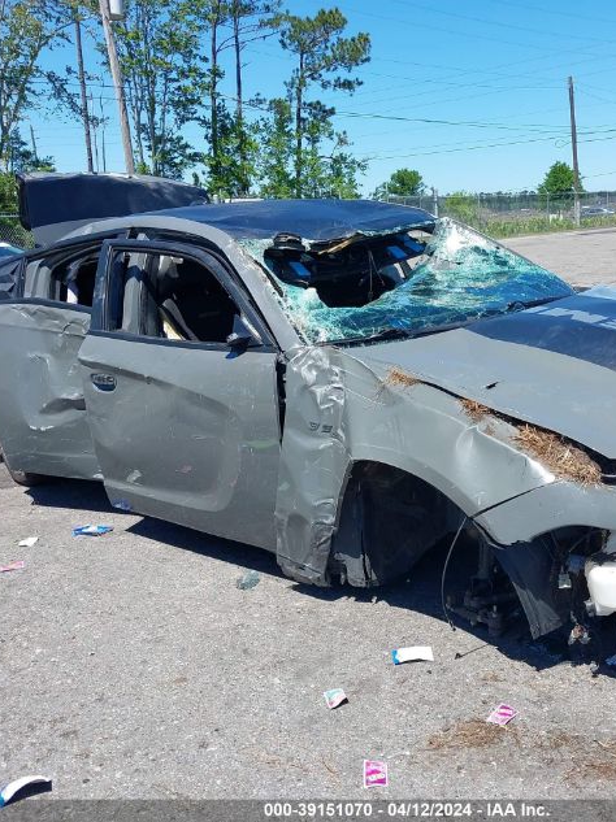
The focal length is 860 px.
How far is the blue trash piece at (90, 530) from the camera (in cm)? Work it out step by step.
Endpoints: (72, 530), (112, 530)
Actual span: about 22.6 cm
Span in the image = 112 - 72 = 40 px
Depth = focal length * actual span / span in the image = 860 * 22.6 / 40 = 485.9 cm
